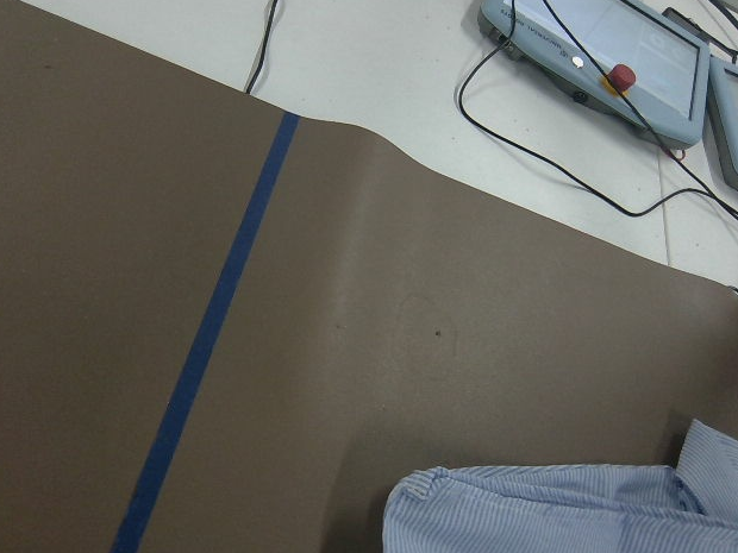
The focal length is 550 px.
### From this vantage point, how far off is point [317, 374]?
1: 0.281 metres
2: 0.541 metres
3: 0.146 metres
4: 1.043 metres
1

### Can you estimate how far point [695, 27] is from point [538, 73]?
1: 0.356 metres
2: 0.509 metres
1

### How far does the camera sit from point [148, 338]?
1: 0.260 metres
2: 0.464 metres
3: 0.081 metres
4: 0.145 metres
1

### What's the distance from my viewpoint to point [352, 482]?
1: 0.426 metres
2: 0.262 metres
2

### Is point [538, 73] nearer the camera than point [122, 479], or is it the reverse?
1: point [538, 73]
2: point [122, 479]
2

### I want the one farther from the camera, point [695, 27] or point [380, 358].
1: point [380, 358]
2: point [695, 27]
2

